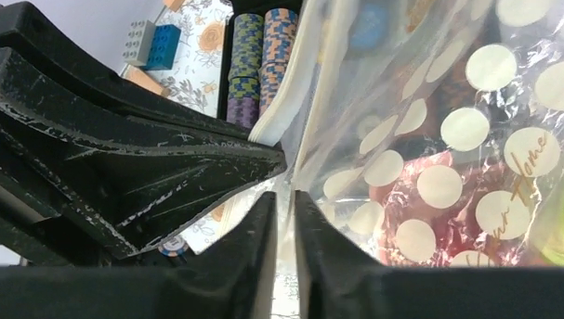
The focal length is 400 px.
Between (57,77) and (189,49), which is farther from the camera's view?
(189,49)

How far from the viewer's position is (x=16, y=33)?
127mm

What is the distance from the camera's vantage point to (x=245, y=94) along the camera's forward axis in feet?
1.459

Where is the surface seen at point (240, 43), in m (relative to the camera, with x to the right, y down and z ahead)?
(-0.048, -0.135, 0.462)

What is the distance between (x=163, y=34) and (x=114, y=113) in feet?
1.570

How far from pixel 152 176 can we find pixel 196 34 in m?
0.450

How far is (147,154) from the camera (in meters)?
0.149

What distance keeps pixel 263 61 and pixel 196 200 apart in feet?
0.938

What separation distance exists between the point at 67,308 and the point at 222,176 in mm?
144

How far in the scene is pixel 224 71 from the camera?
18.86 inches

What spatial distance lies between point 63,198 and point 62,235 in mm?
24

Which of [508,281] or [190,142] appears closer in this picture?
[508,281]

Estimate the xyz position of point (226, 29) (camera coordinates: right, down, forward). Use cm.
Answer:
(-6.9, -16.1, 49.3)

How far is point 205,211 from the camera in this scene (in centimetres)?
19.0

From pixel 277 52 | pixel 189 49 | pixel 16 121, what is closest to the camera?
pixel 16 121

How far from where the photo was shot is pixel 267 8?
464 mm

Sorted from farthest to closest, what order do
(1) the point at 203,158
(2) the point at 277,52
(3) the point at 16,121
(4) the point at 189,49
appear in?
(4) the point at 189,49 → (2) the point at 277,52 → (1) the point at 203,158 → (3) the point at 16,121

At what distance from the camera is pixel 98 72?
15.4cm

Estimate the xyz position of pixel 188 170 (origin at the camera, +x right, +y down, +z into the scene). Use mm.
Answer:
(-40, 4, 171)

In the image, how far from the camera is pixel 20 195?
12.7 centimetres

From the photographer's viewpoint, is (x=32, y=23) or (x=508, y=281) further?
(x=32, y=23)

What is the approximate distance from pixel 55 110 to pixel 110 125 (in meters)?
0.020

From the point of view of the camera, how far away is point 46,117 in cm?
12.2
